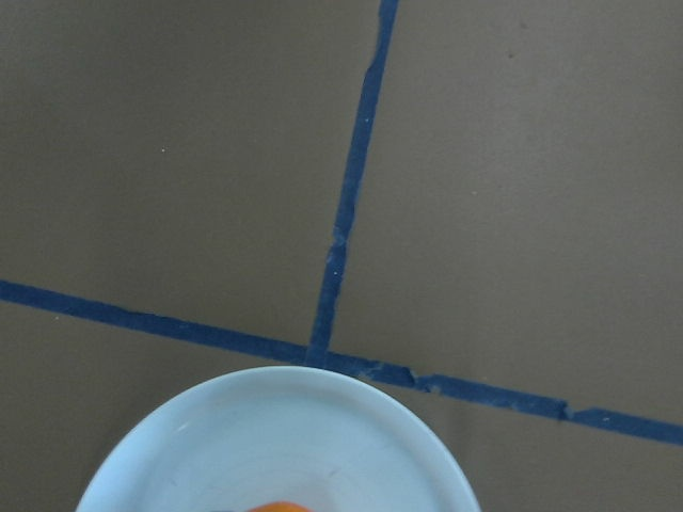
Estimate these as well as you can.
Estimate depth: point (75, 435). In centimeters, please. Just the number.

23.7

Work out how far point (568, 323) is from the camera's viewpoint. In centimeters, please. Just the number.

24.9

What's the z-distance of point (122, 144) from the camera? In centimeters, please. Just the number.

26.4

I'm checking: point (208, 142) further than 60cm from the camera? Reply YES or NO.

NO

